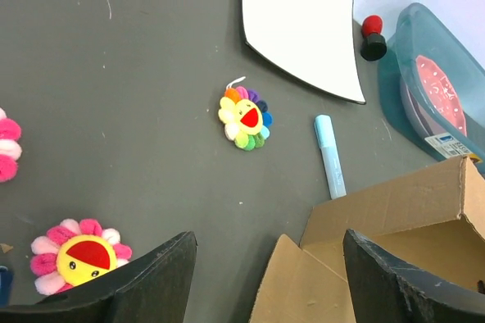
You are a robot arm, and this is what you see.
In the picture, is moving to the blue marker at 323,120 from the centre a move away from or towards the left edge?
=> away from
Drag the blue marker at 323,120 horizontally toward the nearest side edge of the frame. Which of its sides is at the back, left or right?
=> left
